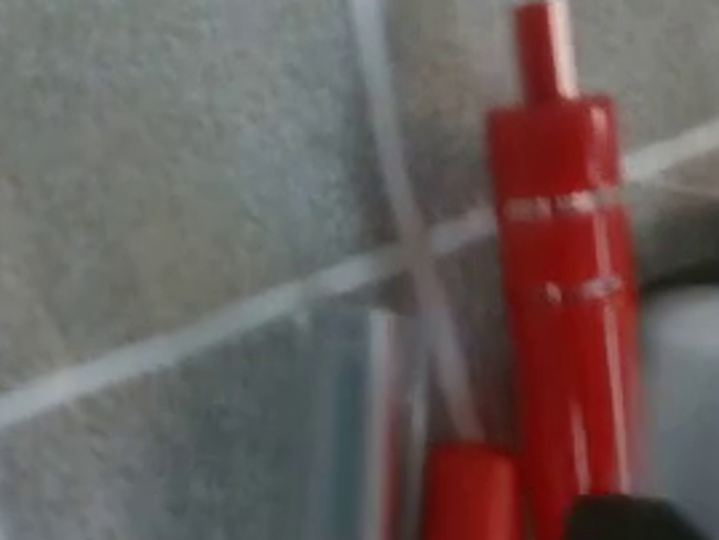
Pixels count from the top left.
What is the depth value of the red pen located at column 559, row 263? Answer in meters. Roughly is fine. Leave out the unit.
0.14

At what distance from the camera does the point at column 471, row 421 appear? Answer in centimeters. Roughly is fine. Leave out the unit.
15

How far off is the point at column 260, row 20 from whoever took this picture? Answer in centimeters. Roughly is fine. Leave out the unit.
14

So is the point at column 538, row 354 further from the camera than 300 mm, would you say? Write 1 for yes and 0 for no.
0

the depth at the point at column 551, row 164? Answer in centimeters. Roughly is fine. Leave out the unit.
14

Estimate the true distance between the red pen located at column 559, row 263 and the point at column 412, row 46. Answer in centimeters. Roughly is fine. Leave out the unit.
2

